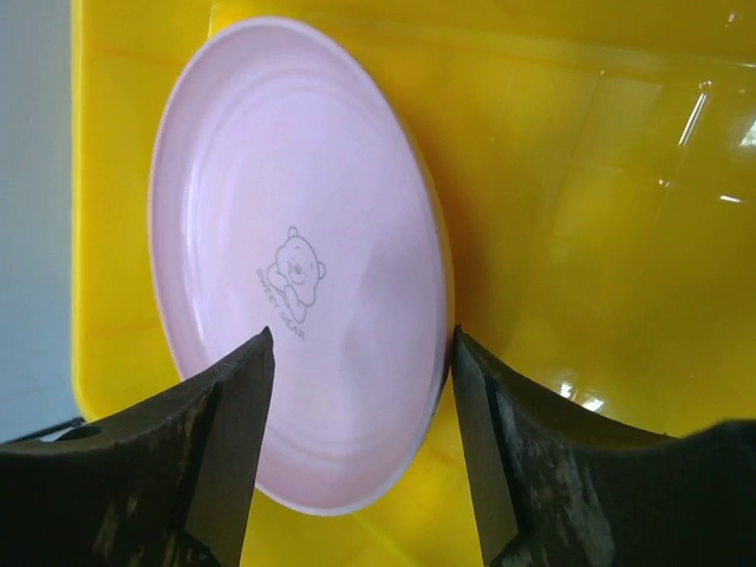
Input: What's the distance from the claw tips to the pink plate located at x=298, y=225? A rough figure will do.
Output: About 8 cm.
